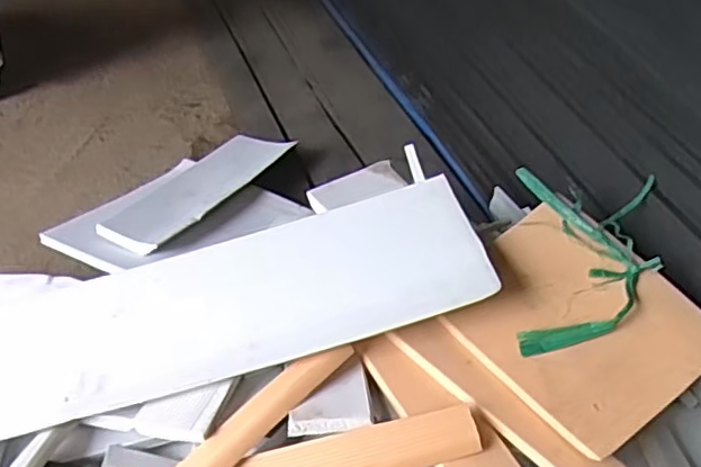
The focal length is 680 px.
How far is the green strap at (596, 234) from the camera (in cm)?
60.3
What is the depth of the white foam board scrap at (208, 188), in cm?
80.9
